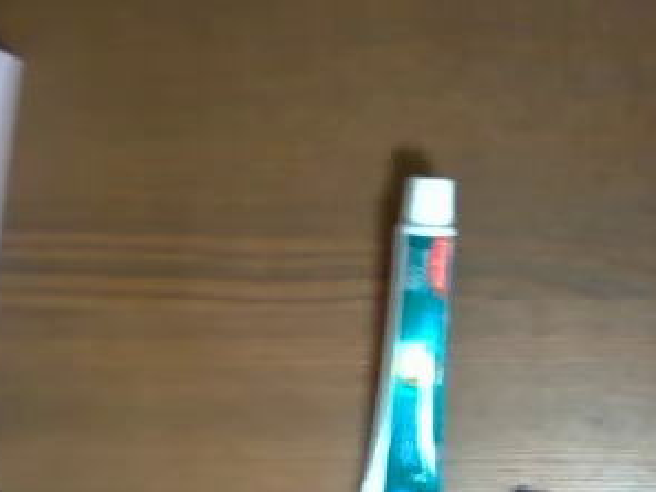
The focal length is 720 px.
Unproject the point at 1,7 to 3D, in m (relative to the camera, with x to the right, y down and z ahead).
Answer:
(-0.141, -0.103, 0.297)

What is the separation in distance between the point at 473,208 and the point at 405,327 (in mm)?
59

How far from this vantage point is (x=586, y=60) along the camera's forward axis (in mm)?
310

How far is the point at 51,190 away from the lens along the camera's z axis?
30.4cm

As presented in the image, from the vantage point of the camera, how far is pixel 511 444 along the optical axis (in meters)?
0.322

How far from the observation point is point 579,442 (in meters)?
0.324

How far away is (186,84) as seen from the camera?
0.303 meters

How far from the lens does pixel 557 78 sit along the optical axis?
1.018 feet

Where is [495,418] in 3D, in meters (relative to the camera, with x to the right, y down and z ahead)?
(0.072, 0.076, 0.321)

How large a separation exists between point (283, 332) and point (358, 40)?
0.128 metres

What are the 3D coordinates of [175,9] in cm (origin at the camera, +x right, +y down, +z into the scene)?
(-6.5, -10.0, 30.0)

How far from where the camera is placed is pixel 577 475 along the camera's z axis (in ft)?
1.065

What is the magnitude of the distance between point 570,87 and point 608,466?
16.4 cm

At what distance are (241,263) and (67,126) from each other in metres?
0.096

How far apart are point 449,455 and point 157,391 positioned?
0.132m

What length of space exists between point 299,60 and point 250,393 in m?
0.146

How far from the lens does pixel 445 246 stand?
0.988ft

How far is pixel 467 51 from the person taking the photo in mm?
308
